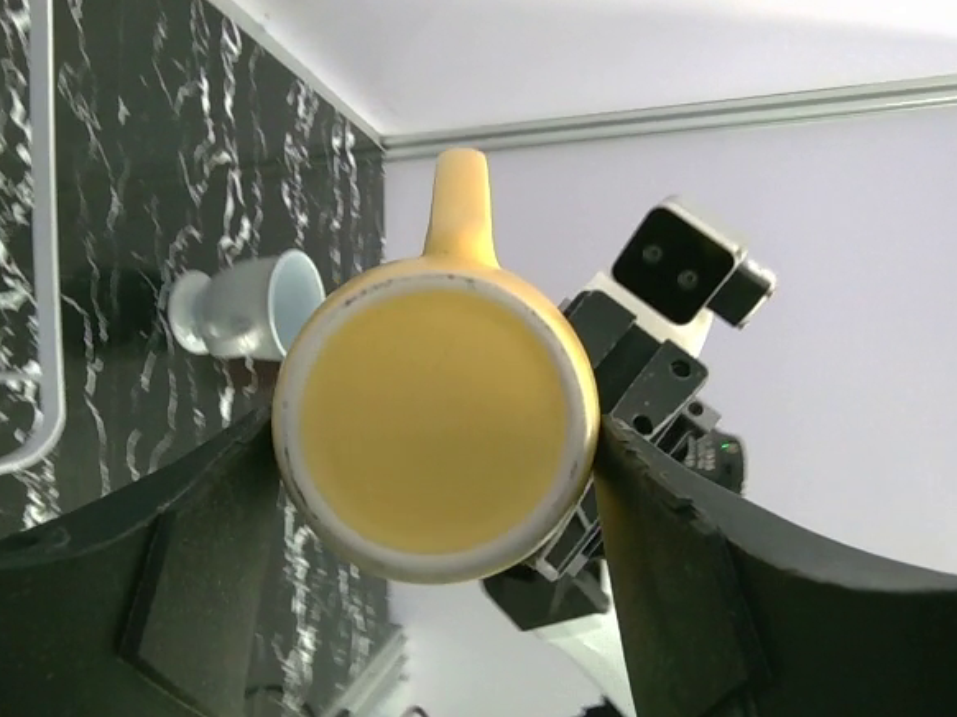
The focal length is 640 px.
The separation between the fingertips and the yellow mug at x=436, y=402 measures 4 cm.
